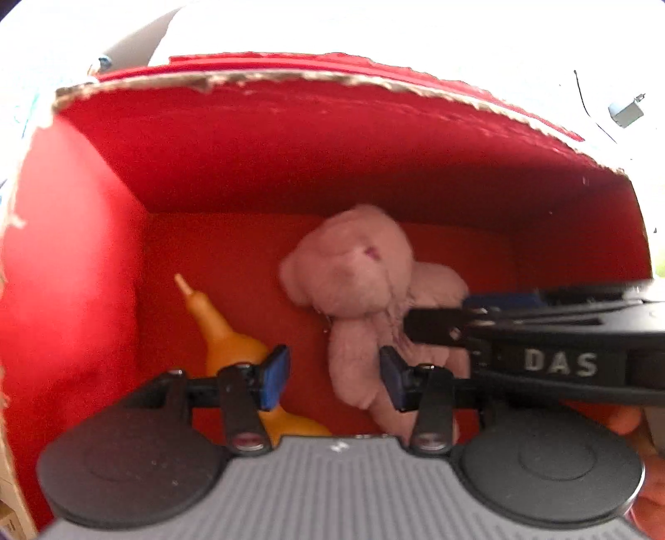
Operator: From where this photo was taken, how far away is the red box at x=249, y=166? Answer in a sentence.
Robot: Its depth is about 13.5 centimetres.
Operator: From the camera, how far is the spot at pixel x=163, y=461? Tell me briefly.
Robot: About 4.6 centimetres from the camera.
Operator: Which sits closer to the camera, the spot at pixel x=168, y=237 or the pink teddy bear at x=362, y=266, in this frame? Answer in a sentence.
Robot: I'd say the pink teddy bear at x=362, y=266.
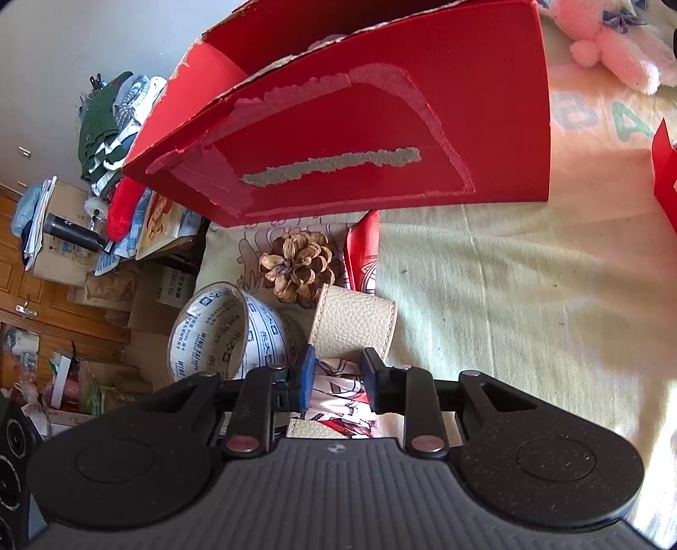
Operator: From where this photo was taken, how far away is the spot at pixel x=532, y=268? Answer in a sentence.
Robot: Its depth is about 14.9 centimetres.
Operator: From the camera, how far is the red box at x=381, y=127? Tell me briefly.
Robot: About 13.2 centimetres from the camera.
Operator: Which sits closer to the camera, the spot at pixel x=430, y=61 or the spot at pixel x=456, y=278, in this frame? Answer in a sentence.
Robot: I'd say the spot at pixel x=430, y=61.
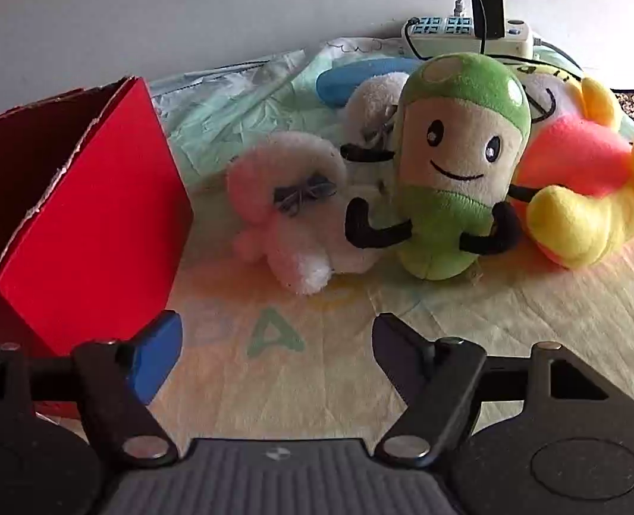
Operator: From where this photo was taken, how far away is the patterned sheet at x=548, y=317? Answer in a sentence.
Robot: Its depth is about 23.9 centimetres.
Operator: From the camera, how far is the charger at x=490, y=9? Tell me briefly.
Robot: About 42.0 centimetres from the camera.
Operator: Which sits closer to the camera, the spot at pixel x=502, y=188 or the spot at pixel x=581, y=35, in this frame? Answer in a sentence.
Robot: I'd say the spot at pixel x=502, y=188.
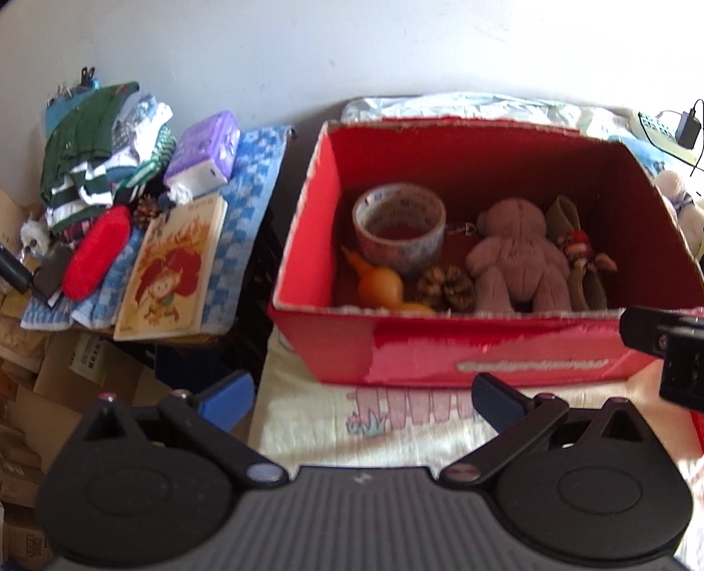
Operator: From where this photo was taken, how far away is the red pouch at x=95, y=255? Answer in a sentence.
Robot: Its depth is about 39.4 centimetres.
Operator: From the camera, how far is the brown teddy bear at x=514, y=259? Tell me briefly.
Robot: About 27.1 centimetres from the camera.
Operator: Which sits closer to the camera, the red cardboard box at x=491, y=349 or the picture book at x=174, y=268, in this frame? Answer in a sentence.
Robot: I'd say the red cardboard box.
